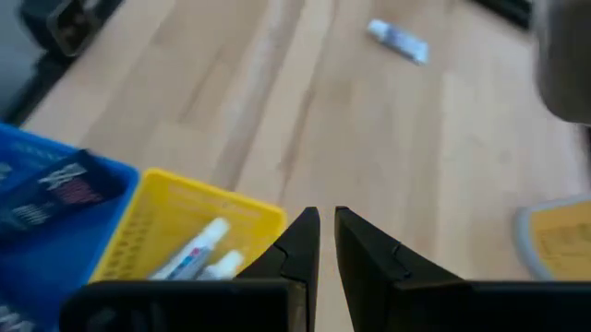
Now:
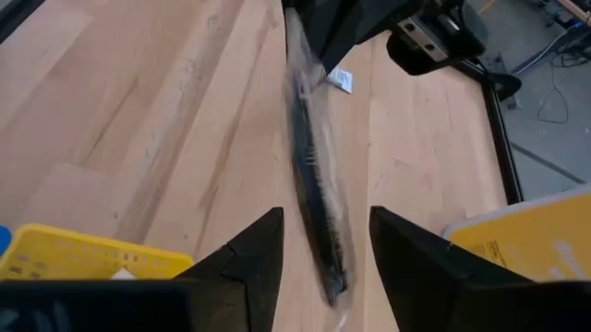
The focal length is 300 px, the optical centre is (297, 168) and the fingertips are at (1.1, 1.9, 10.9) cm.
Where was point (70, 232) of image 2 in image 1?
[183, 177]
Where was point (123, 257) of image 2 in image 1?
[222, 204]
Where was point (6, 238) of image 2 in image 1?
[135, 177]
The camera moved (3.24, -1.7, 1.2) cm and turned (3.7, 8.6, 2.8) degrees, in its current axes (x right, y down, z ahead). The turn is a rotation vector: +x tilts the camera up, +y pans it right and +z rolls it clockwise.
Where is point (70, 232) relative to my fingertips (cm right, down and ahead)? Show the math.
In image 1: (183, 177)
Lens distortion: small
With the camera's turn undone = (183, 177) rotated by (-3.7, -8.6, -2.8) degrees = (128, 205)
Shift in x = 128 - 70 = 58 px
Pixels from centre = 128 - 297 = -169 px
Depth = (focal length * move right - pixels from centre * move ahead) / shift = (300 * 3.24 - (-169) * 1.2) / 58 = (972 - (-202.8)) / 58 = 1174.8 / 58 = 20.3 cm
Right of the camera ~ -15.5 cm
Down from the camera ~ 4.4 cm
Offset = (right, down, depth) - fingertips = (-15.5, 4.4, 20.3) - (1.1, 1.9, 10.9) = (-16.6, 2.5, 9.4) cm
Between the fingers? no
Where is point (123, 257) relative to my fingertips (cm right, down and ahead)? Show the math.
In image 1: (222, 204)
Lens distortion: small
With the camera's turn undone = (222, 204) rotated by (-3.7, -8.6, -2.8) degrees = (173, 231)
Shift in x = 173 - 123 = 50 px
Pixels from centre = 173 - 297 = -124 px
Depth = (focal length * move right - pixels from centre * move ahead) / shift = (300 * 3.24 - (-124) * 1.2) / 50 = (972 - (-148.8)) / 50 = 1120.8 / 50 = 22.4 cm
Right of the camera ~ -13.1 cm
Down from the camera ~ 6.8 cm
Offset = (right, down, depth) - fingertips = (-13.1, 6.8, 22.4) - (1.1, 1.9, 10.9) = (-14.2, 4.9, 11.5) cm
Between the fingers? no
